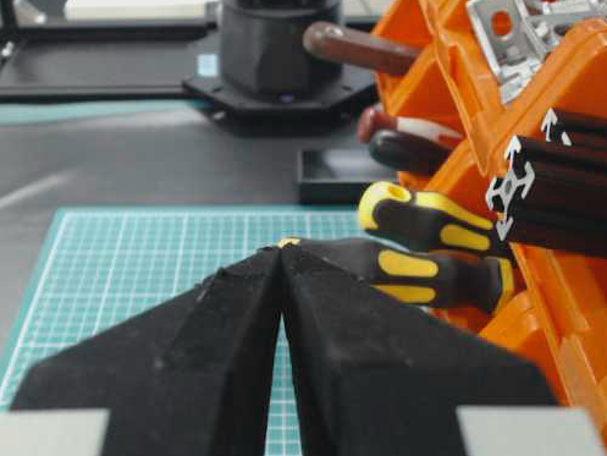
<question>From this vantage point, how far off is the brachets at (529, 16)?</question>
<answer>~28 cm.</answer>
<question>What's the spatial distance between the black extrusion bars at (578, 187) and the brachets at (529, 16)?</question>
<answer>~12 cm.</answer>
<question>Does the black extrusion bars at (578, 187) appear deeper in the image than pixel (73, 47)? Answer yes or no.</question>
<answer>No.</answer>
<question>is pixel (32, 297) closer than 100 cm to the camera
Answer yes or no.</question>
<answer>Yes.</answer>
